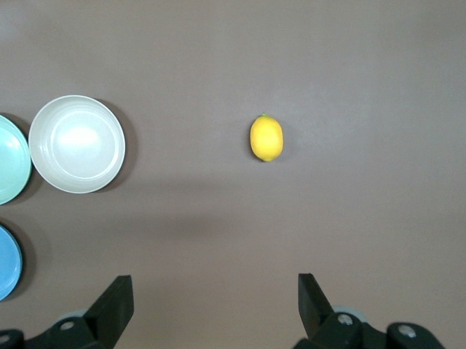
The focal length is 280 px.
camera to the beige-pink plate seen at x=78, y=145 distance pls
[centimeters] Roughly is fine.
approx. 57 cm

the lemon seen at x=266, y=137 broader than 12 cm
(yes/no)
no

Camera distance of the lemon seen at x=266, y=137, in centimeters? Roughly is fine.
approx. 51 cm

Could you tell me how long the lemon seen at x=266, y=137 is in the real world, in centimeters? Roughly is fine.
approx. 9 cm

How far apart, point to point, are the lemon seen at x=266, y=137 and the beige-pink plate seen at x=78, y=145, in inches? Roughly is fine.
approx. 15 in

